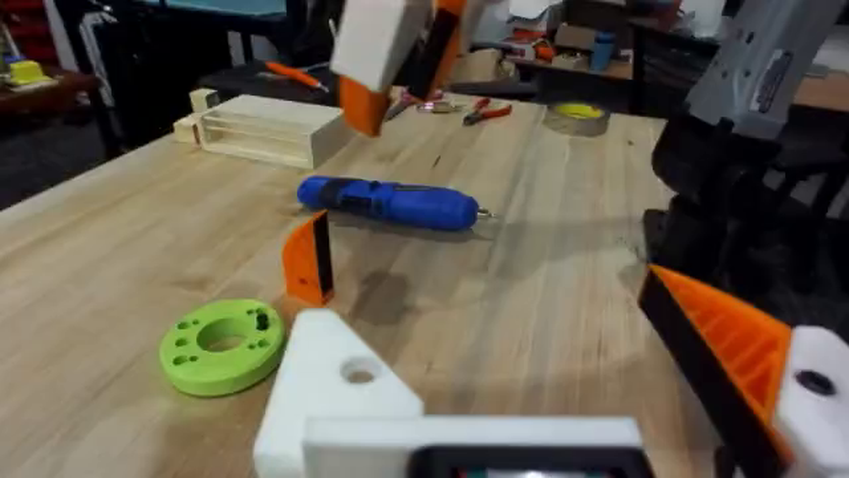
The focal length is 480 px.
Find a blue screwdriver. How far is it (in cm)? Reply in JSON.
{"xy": [422, 206], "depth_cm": 51.2}
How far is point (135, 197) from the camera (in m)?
0.582
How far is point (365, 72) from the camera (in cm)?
26.9
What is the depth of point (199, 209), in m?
0.561
